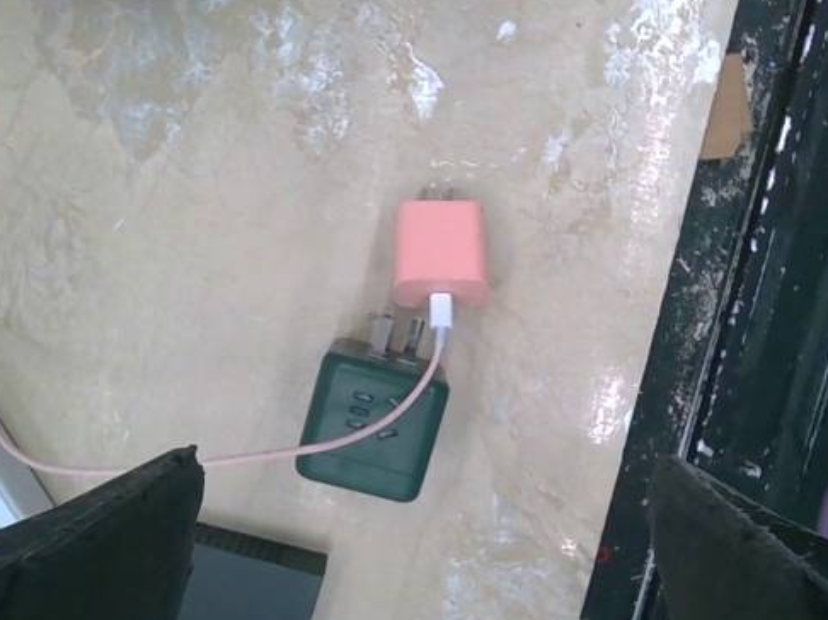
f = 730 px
[request] Would a 0.05 meters advance of the TCP along its approach vector fall short of the dark green cube socket at column 372, row 465?
a) Yes b) No
[reply] a
[request] Is the dark green cube socket at column 372, row 465 rightward of where the gripper currently is?
a) No b) Yes
[reply] a
